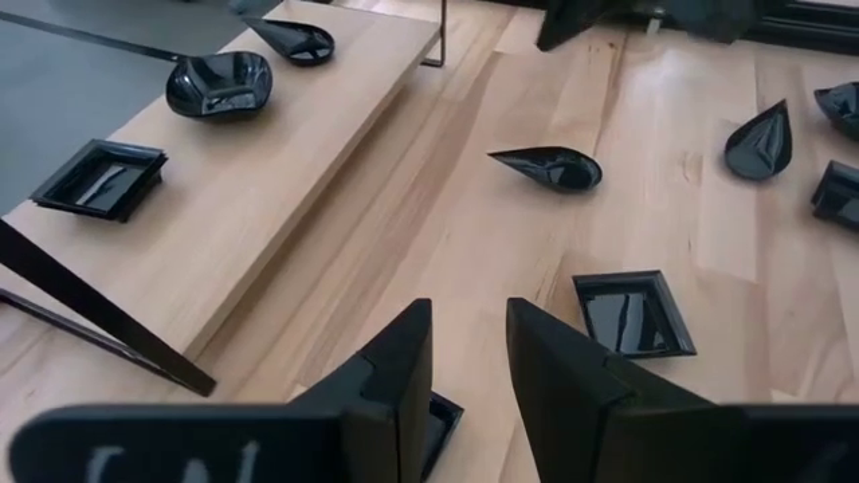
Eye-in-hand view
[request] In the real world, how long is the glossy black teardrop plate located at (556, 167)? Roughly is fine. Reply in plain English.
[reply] The actual length of the glossy black teardrop plate located at (556, 167) is close to 80 millimetres.
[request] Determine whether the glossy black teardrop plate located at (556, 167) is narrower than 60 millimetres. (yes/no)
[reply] Yes
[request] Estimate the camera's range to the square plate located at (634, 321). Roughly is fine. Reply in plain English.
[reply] The estimated depth of the square plate located at (634, 321) from the camera is 288 millimetres.
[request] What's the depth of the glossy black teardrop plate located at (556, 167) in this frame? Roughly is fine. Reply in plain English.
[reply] The distance between the lens and the glossy black teardrop plate located at (556, 167) is 357 millimetres.
